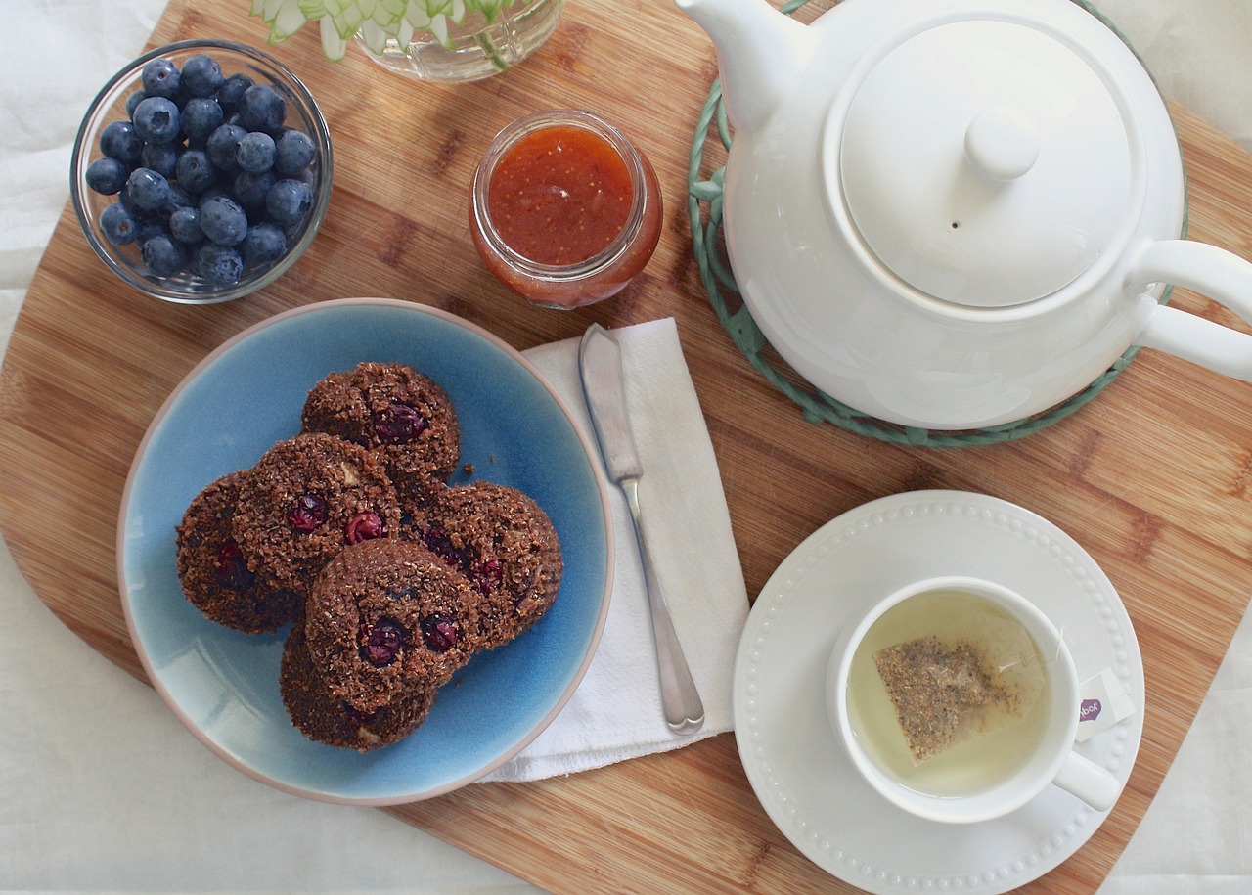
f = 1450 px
The camera is separated from the white cloth napkin by 60 centimeters.
The camera is separated from the teapot lid by 43 centimeters.
The camera is separated from the white teacup by 57 centimeters.
The camera is separated from the blue ceramic plate by 59 centimeters.
The camera is separated from the butter knife by 59 centimeters.
The camera is separated from the glass bowl by 58 centimeters.
